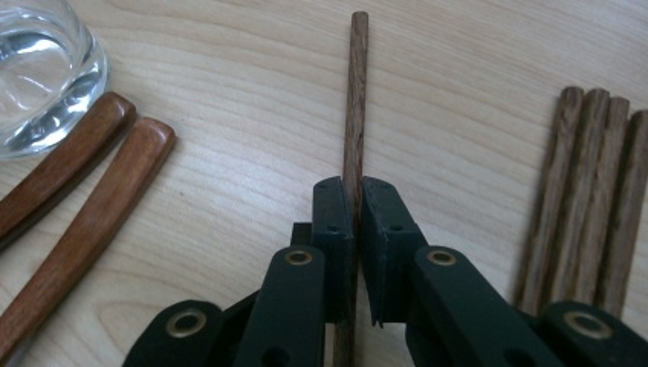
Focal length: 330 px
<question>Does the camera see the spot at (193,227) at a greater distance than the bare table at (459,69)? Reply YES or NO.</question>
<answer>NO</answer>
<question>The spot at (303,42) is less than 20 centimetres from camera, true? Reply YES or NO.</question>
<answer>YES</answer>
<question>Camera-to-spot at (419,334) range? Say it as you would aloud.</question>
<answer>seven centimetres</answer>
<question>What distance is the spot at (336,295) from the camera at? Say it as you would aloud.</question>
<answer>eight centimetres</answer>
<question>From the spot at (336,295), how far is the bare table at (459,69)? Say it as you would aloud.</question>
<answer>eleven centimetres</answer>
